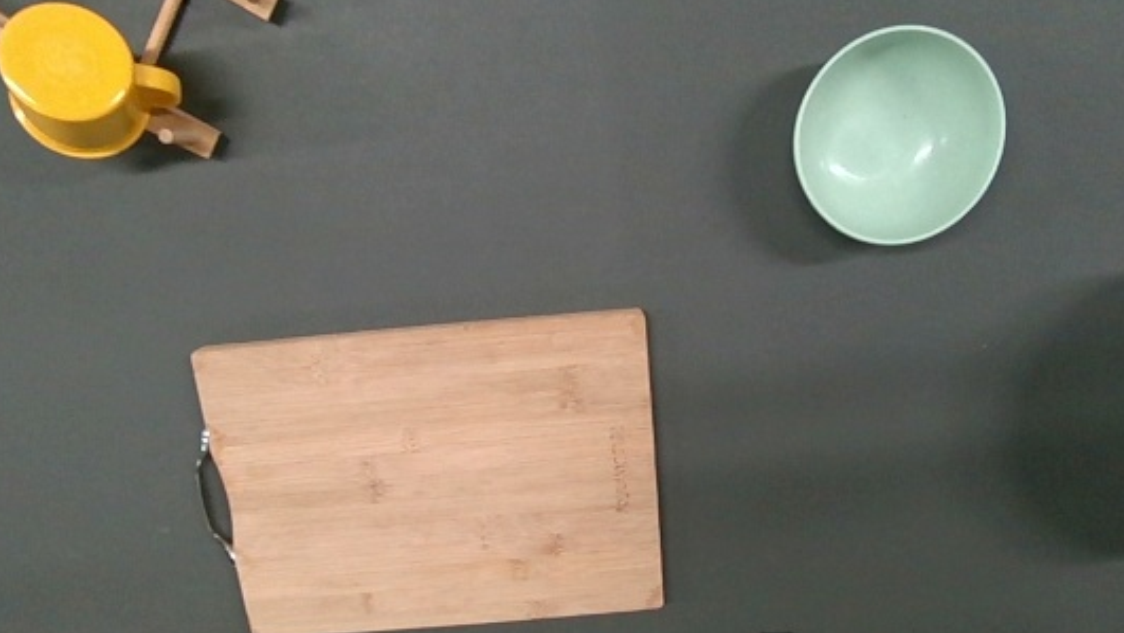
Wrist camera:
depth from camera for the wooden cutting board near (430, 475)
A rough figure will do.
about 0.62 metres
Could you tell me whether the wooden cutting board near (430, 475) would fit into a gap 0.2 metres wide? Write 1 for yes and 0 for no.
0
